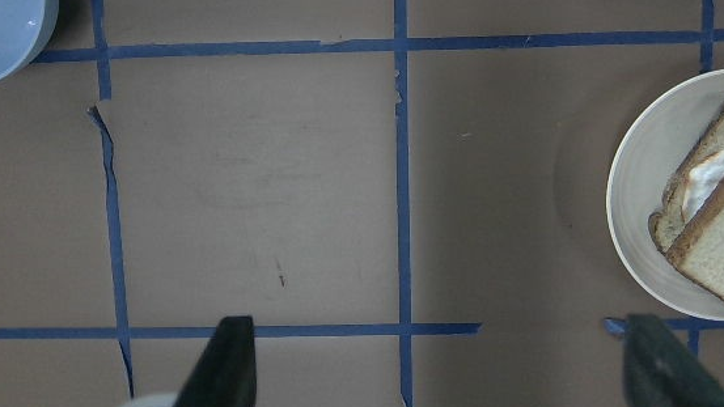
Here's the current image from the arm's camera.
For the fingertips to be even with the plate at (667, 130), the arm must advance 33cm.
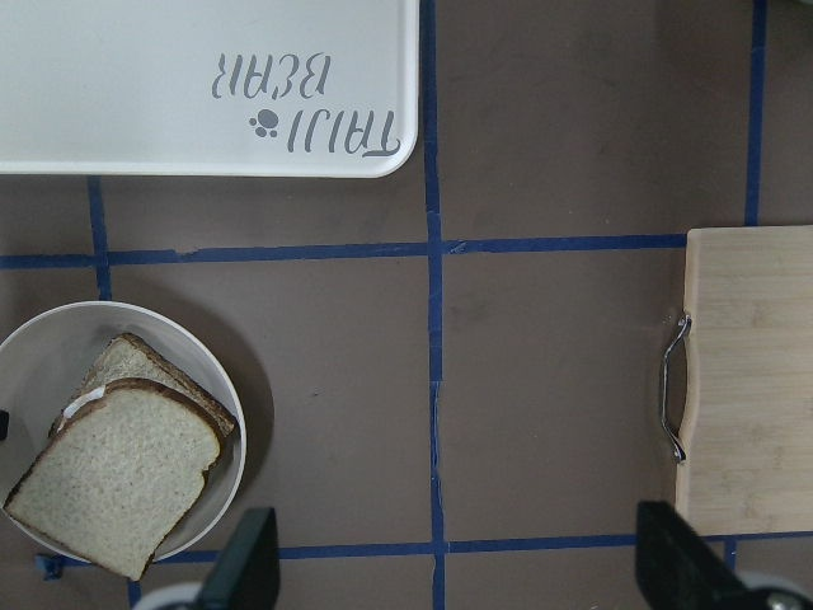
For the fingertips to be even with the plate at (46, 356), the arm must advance 27cm.
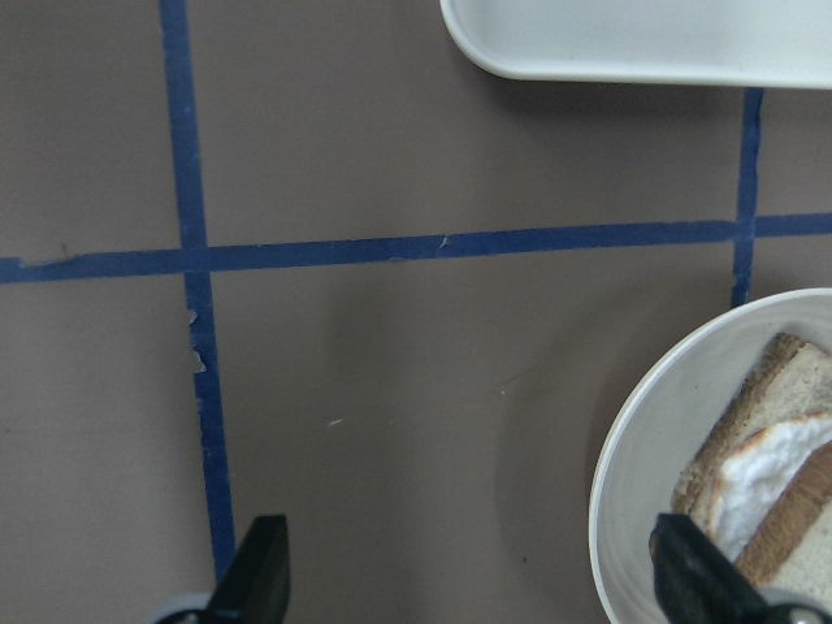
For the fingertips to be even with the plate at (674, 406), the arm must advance 12cm.
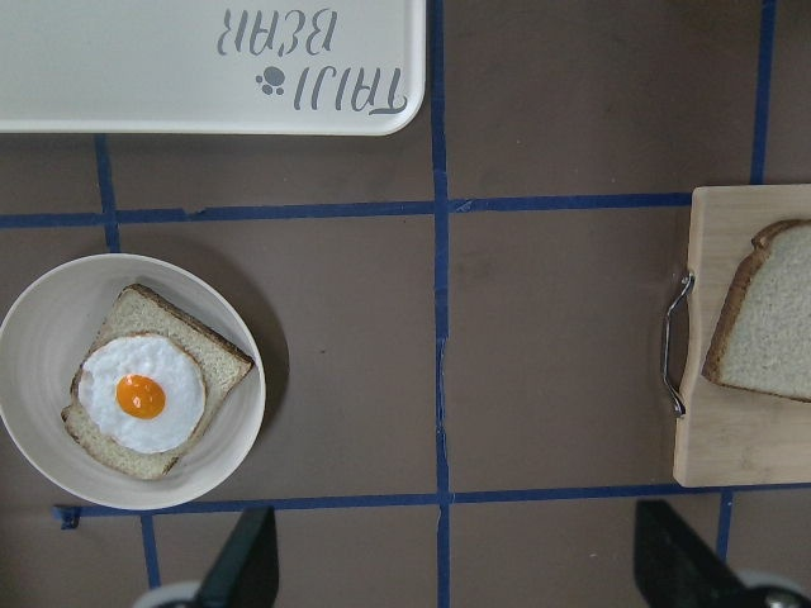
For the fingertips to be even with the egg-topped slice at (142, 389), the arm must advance 26cm.
